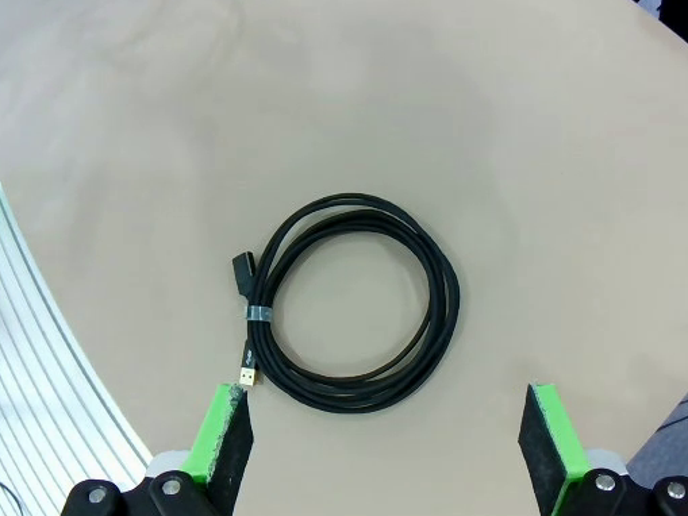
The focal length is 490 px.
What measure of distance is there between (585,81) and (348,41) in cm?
21.1

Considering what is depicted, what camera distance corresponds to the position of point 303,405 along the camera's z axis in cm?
34.8

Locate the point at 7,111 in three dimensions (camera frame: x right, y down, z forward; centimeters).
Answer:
(-42.8, -18.9, 50.2)

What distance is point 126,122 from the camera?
1.462 feet

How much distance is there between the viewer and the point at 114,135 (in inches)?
17.53

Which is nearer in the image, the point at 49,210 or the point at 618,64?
the point at 618,64

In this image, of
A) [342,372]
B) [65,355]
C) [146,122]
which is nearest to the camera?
[342,372]

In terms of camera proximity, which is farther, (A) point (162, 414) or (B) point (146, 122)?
(B) point (146, 122)

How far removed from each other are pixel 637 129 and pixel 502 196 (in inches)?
5.34

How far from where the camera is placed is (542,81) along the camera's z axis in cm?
36.9

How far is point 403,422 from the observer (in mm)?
331

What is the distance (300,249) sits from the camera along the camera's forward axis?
1.195 feet

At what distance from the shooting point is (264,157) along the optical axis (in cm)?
40.2

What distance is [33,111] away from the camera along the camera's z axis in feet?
1.601

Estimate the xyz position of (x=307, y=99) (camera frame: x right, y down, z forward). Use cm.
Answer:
(-3.2, -13.6, 40.7)

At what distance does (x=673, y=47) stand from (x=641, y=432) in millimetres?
341

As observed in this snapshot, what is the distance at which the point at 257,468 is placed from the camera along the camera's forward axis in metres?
0.344

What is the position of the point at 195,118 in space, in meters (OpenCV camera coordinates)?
(-0.137, -0.129, 0.427)

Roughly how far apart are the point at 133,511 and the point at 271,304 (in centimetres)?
27.9

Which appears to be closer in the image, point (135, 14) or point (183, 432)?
point (183, 432)

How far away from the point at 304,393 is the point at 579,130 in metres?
0.294

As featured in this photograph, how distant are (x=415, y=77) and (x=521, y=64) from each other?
9.1 cm

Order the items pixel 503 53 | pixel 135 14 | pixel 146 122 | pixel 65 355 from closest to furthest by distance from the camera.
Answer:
pixel 503 53 < pixel 146 122 < pixel 135 14 < pixel 65 355
